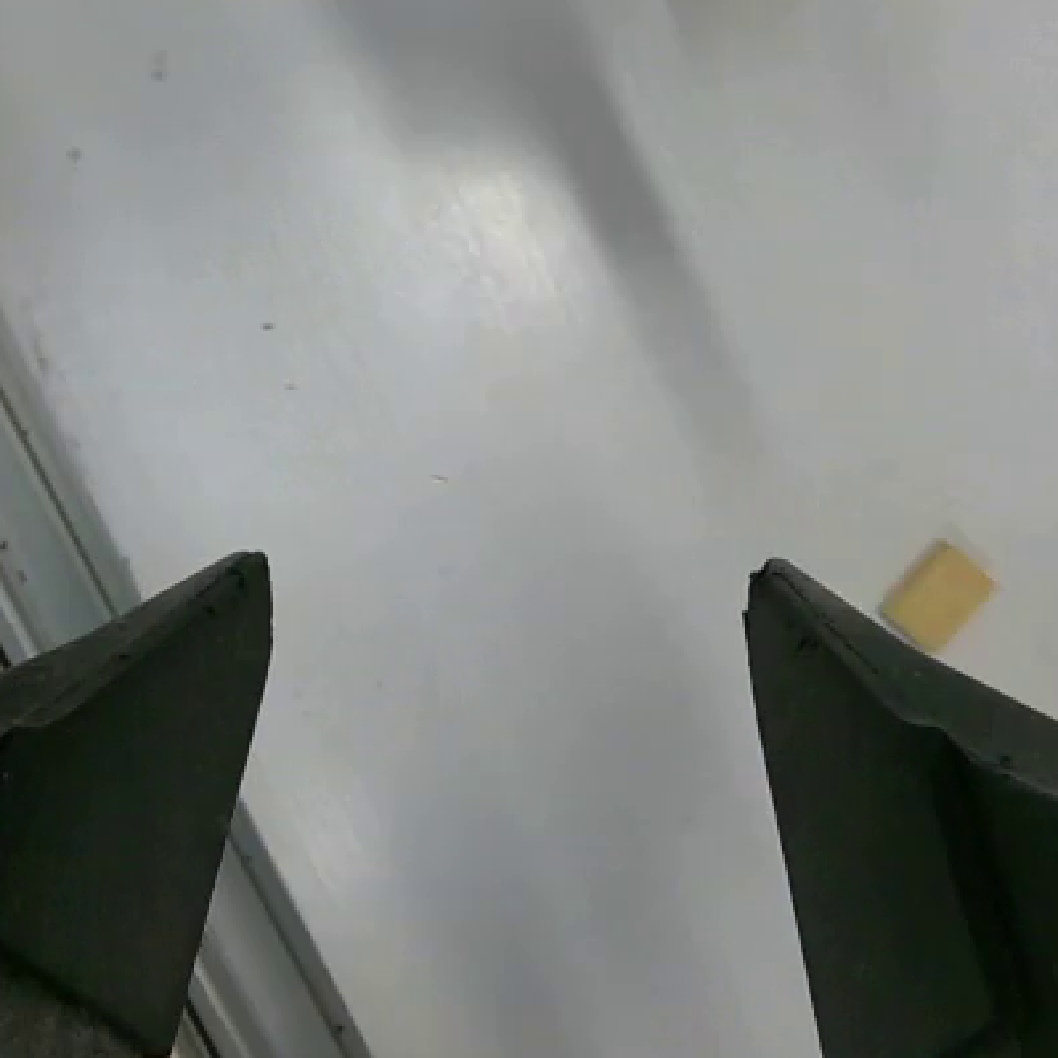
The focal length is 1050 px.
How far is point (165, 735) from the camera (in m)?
0.110
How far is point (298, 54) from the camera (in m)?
0.342
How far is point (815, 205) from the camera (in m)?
0.349
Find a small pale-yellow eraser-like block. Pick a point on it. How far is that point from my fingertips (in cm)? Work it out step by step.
Where the fingertips would meet: pixel (504, 579), depth ≈ 14.9 cm
Small pale-yellow eraser-like block: pixel (937, 597), depth ≈ 34.7 cm
Ahead = object depth − fingertip depth = 34.7 − 14.9 = 19.8 cm
Right of the fingertips ≈ 13.7 cm
Down from the fingertips ≈ 3.2 cm
Total distance = √(ahead² + right² + down²) = √(19.8² + 13.7² + 3.2²) = 24.3 cm
